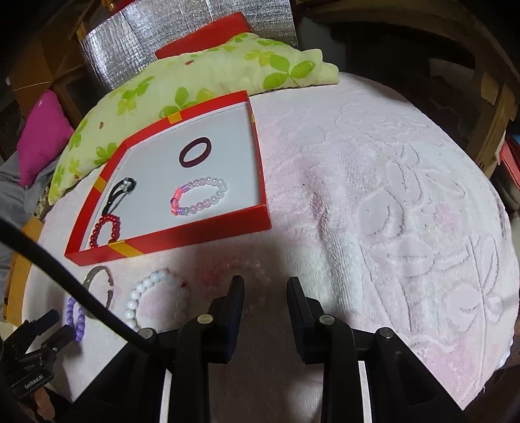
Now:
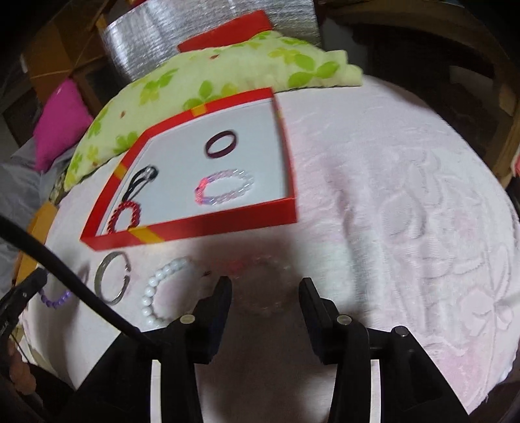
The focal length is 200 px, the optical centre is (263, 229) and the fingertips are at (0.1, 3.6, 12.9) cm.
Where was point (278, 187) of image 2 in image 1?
[251, 194]
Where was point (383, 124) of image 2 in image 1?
[359, 121]
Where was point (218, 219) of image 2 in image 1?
[193, 229]
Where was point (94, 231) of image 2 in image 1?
[77, 246]
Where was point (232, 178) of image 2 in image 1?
[206, 186]
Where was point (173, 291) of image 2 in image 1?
[154, 302]
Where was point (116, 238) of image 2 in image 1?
[98, 252]
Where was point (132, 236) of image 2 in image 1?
[112, 250]
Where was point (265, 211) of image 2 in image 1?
[238, 219]
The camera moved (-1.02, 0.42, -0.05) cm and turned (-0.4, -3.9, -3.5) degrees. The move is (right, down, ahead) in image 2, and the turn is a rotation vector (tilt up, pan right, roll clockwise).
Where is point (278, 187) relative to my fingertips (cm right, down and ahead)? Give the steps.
In image 1: (251, 194)
Lens distortion: small
Without the rotation = (251, 194) rotated by (0.4, 3.9, 3.5) degrees = (267, 192)
Shift in x = 267 - 278 = -11 px
Pixels from centre = 267 - 263 = 4 px
Depth = (focal length × move right - pixels from centre × move ahead) / shift = (200 × (-1.02) - 4 × (-0.05)) / (-11) = (-204 - (-0.2)) / (-11) = -203.8 / (-11) = 18.5 cm
Right of the camera = (x - centre x) × depth / focal length = (278 - 263) × 18.5 / 200 = 1.4 cm
Down from the camera = (y - centre y) × depth / focal length = (187 - 229) × 18.5 / 200 = -3.9 cm
Offset = (right, down, depth) - fingertips = (1.4, -3.9, 18.5) - (0.1, 3.6, 12.9) = (1.3, -7.5, 5.6) cm
Between the fingers? no
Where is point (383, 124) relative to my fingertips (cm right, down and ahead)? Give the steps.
In image 1: (359, 121)
Lens distortion: too large to triangulate
Depth by eye ≈ 22.0 cm
Right of the camera ≈ 17.1 cm
Down from the camera ≈ -15.0 cm
Offset = (right, down, depth) - fingertips = (17.1, -15.0, 22.0) - (0.1, 3.6, 12.9) = (17.0, -18.6, 9.1) cm
Between the fingers? no
